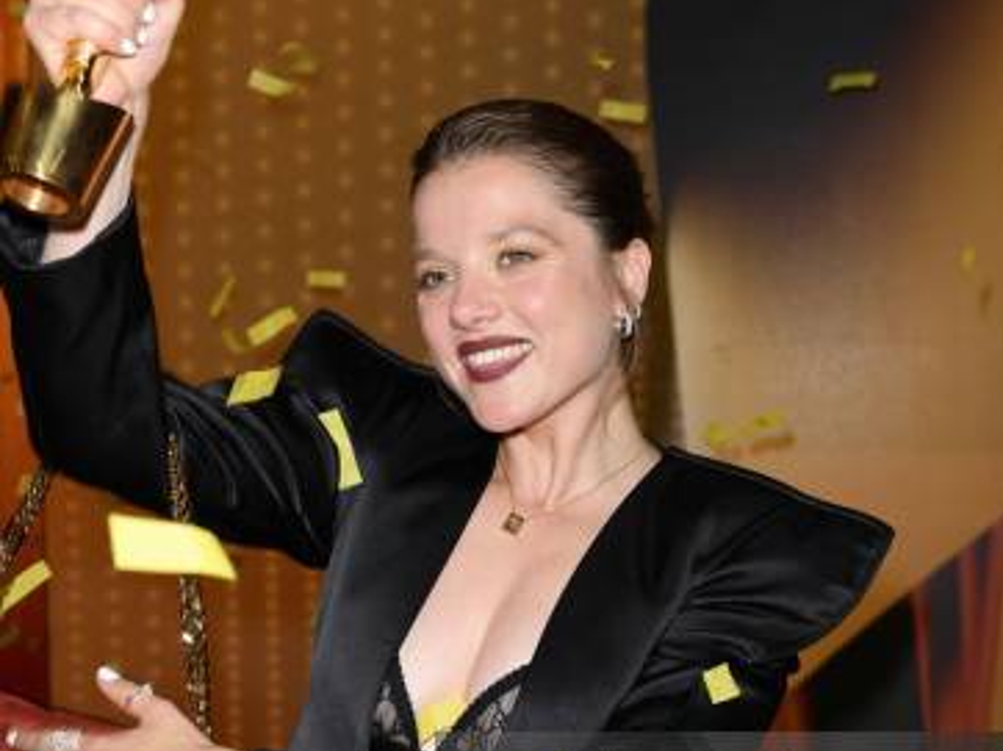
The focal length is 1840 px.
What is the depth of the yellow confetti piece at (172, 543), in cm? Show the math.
Opposite edges: (108, 540), (230, 556)
Real size ≈ 12.0 cm
Size in pixels = sqrt((230 - 108)^2 + (556 - 540)^2) = 123 px
Distance from the camera = focal length * real size / size in pixels = 1840 * 12.0 / 123 = 179.5 cm
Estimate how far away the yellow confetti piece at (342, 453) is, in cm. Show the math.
Opposite edges: (329, 408), (351, 489)
Real size ≈ 9.4 cm
Size in pixels = sqrt((351 - 329)^2 + (489 - 408)^2) = 84 px
Distance from the camera = focal length * real size / size in pixels = 1840 * 9.4 / 84 = 205.9 cm
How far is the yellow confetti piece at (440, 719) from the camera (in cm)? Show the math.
Opposite edges: (460, 697), (421, 748)
Real size ≈ 6.5 cm
Size in pixels = sqrt((460 - 421)^2 + (748 - 697)^2) = 64 px
Distance from the camera = focal length * real size / size in pixels = 1840 * 6.5 / 64 = 186.9 cm
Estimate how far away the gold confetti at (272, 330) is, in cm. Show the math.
Opposite edges: (246, 343), (297, 310)
Real size ≈ 8.9 cm
Size in pixels = sqrt((297 - 246)^2 + (343 - 310)^2) = 61 px
Distance from the camera = focal length * real size / size in pixels = 1840 * 8.9 / 61 = 268.5 cm
